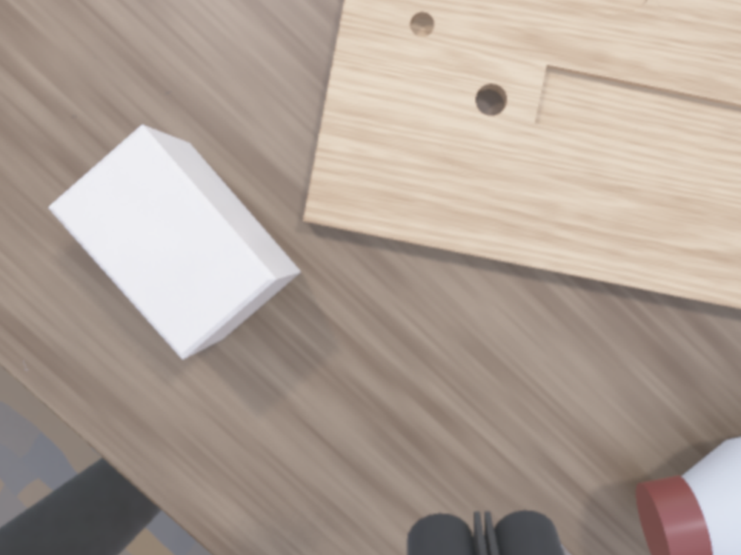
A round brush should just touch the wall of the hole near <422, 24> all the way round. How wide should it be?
0.008 metres
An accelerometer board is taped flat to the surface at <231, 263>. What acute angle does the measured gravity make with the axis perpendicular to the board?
0 deg
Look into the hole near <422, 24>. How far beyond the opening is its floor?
0.006 metres
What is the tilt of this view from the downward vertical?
6 deg
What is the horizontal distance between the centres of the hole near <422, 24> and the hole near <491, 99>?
0.034 metres
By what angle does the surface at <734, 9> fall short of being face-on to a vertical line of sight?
0 deg
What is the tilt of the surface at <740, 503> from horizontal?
43 deg
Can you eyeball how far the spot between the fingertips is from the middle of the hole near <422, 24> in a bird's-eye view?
0.124 metres
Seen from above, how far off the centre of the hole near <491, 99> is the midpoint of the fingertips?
0.099 metres
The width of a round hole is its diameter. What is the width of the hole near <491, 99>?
0.011 metres
